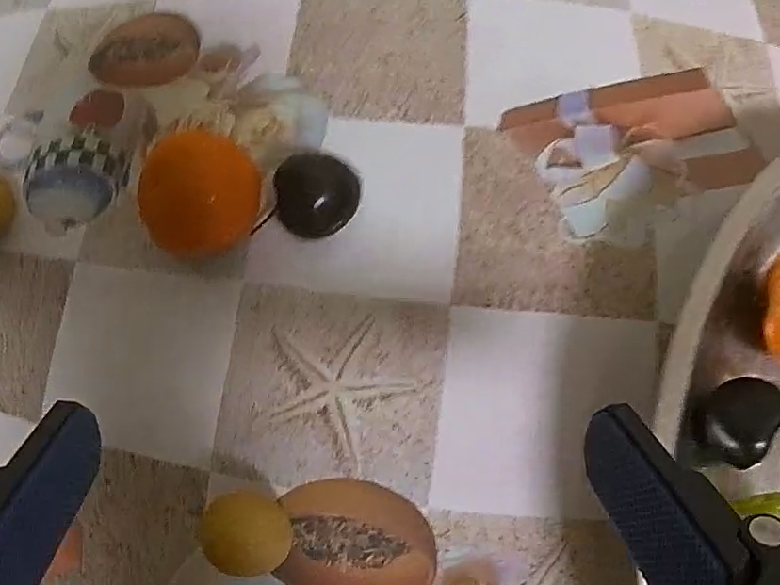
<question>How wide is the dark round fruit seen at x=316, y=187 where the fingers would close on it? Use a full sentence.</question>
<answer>Side to side, the width of the dark round fruit seen at x=316, y=187 is about 2.6 cm.</answer>
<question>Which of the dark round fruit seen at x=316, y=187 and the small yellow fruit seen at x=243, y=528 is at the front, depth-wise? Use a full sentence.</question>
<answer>For the dark round fruit seen at x=316, y=187 versus the small yellow fruit seen at x=243, y=528, closer to the camera is the small yellow fruit.</answer>
